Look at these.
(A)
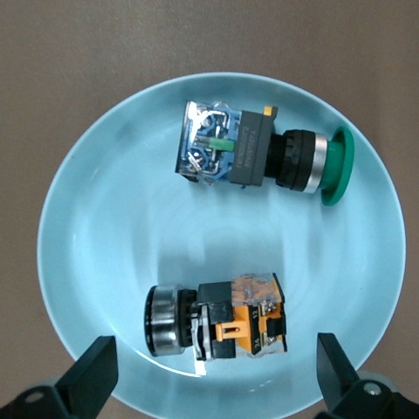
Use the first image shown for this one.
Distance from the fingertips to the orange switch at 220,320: 1.5 cm.
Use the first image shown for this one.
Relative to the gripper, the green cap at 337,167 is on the right.
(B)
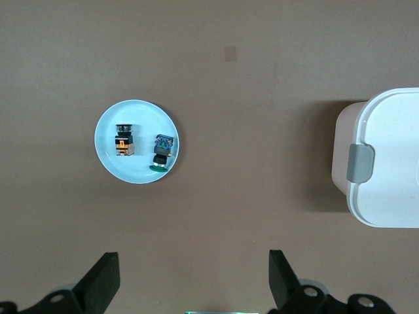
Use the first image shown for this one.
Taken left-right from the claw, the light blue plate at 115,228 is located 5.7 cm to the left.
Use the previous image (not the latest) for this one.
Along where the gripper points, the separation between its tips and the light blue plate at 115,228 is 2.2 cm.
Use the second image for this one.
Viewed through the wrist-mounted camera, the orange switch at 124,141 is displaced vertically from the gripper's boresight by 6.9 cm up.
